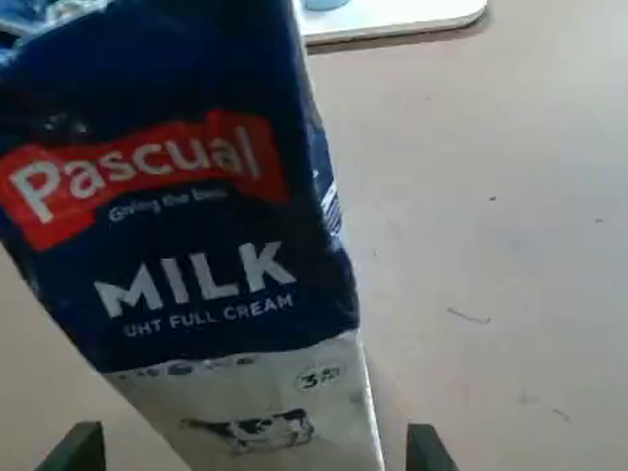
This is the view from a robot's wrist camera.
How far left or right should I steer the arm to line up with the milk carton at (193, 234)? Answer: Looks like 0.010 metres left.
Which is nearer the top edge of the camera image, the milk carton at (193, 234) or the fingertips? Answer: The milk carton at (193, 234) is closer to the top edge than the fingertips.
